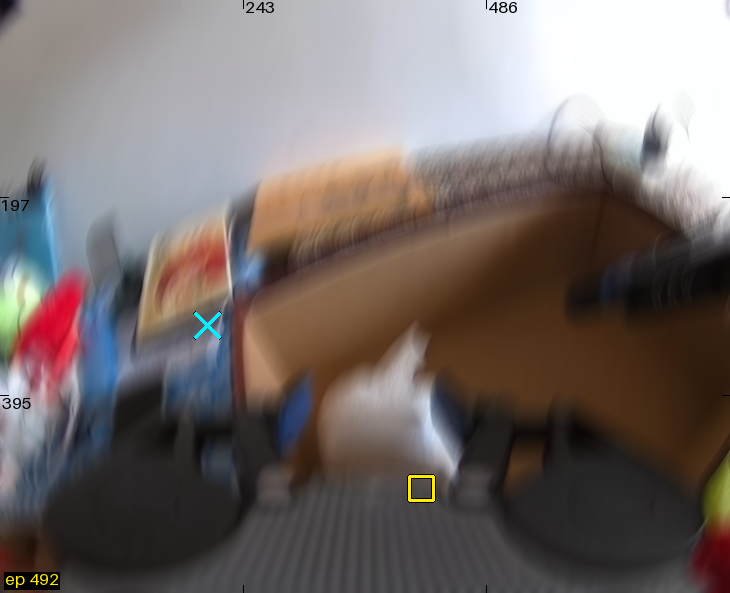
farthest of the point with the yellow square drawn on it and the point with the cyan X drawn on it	point with the cyan X drawn on it
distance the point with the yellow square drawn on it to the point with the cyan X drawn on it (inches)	14.2
